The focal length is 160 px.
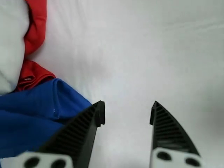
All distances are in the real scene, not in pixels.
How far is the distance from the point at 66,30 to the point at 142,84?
4.16 inches

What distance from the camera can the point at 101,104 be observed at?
0.416 feet

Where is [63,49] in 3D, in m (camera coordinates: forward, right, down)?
(0.182, -0.055, -0.040)

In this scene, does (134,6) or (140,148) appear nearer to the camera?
(134,6)

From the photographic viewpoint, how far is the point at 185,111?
18.8cm

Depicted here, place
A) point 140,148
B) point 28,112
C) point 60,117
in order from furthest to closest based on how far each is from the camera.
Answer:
point 140,148 > point 60,117 > point 28,112

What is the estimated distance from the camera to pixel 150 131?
19.8cm

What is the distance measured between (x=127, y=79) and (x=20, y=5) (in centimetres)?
12.6

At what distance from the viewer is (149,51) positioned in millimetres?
175

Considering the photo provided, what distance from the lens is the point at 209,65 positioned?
173 millimetres

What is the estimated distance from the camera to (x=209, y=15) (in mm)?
161

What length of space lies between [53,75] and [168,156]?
15.0cm

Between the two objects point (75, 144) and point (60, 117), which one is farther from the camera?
point (60, 117)

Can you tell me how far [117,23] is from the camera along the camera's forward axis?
170 millimetres

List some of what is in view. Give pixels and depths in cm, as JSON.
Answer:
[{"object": "blue shirt", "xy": [31, 112], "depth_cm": 15.5}, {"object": "red shirt", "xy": [35, 21], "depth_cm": 15.0}]

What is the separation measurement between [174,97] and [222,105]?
5.5cm

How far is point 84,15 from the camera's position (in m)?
0.170

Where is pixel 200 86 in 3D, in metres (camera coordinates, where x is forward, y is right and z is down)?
(0.180, 0.100, 0.003)
